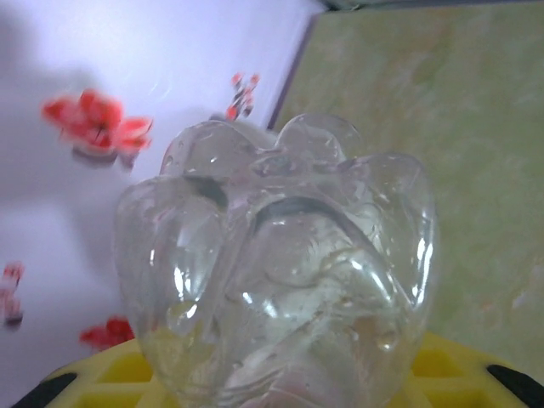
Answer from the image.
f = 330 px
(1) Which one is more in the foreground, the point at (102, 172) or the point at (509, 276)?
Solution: The point at (509, 276).
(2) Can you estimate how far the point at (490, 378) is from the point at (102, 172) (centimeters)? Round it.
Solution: 45 cm.
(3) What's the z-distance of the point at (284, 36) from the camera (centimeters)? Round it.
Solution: 47 cm.
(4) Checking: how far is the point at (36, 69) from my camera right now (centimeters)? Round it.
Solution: 34 cm.
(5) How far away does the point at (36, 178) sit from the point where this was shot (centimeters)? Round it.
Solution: 38 cm.
